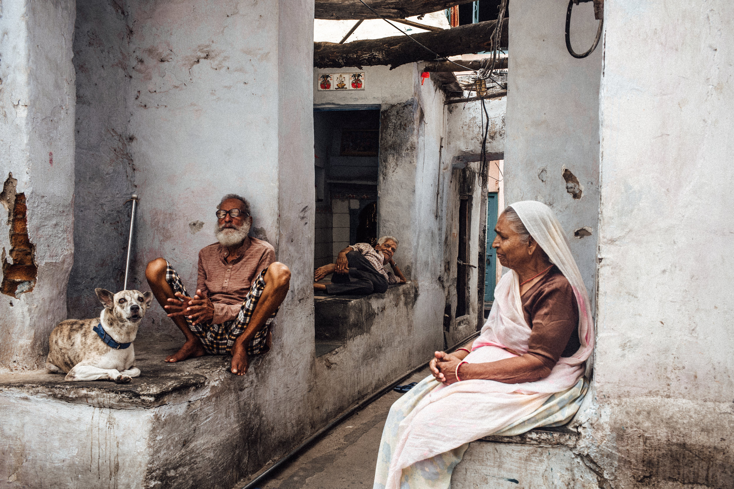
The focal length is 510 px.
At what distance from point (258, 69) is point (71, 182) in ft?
4.74

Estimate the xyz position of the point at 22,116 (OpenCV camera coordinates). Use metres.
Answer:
(-1.84, -0.69, 2.75)

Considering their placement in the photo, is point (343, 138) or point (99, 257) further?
point (343, 138)

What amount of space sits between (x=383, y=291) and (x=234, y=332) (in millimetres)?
2932

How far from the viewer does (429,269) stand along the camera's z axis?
7.68 m

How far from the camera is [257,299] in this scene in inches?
123

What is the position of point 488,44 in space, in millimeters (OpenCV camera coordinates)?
(1318, -2174, 5578)

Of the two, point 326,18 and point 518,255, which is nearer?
point 518,255

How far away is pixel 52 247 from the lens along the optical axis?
2959 millimetres

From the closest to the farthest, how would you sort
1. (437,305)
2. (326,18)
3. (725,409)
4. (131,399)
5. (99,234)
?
(725,409) < (131,399) < (99,234) < (326,18) < (437,305)

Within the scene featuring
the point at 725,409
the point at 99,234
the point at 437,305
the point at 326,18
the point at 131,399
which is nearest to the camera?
the point at 725,409

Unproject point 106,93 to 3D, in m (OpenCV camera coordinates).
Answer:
(-1.92, -1.12, 3.78)

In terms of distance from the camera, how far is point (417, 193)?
7.06 m

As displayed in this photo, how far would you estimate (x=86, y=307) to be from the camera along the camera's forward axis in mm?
3783

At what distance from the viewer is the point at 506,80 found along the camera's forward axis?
7.82 meters

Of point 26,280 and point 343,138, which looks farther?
point 343,138

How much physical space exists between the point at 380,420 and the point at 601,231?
3.21 metres

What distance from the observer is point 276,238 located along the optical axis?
3.64 m

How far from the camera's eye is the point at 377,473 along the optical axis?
2270 millimetres

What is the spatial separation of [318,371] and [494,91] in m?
5.79

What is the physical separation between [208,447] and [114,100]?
2.61m

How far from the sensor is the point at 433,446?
2.12 metres

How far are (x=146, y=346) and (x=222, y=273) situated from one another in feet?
2.72
